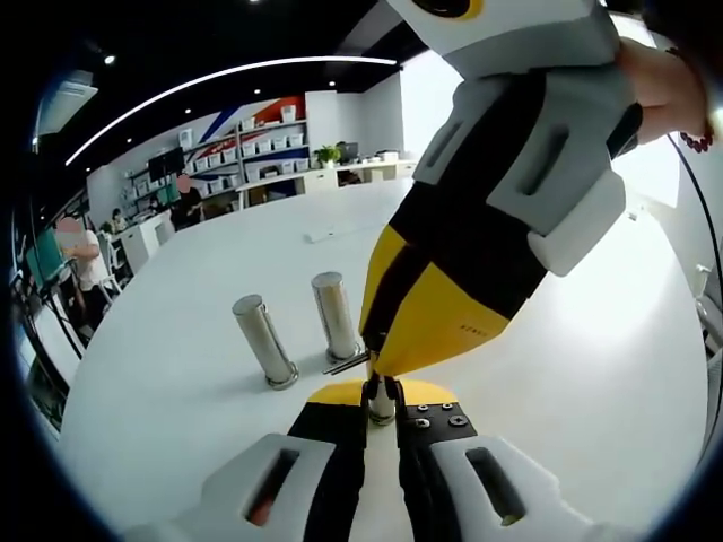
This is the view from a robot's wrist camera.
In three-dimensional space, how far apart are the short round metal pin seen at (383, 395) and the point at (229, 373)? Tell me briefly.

I get 5.0 inches.

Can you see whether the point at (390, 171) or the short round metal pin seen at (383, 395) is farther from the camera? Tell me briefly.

Looks like the point at (390, 171).

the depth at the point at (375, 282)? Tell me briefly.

Estimated at 3.7 inches.

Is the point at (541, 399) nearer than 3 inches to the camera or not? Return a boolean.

False

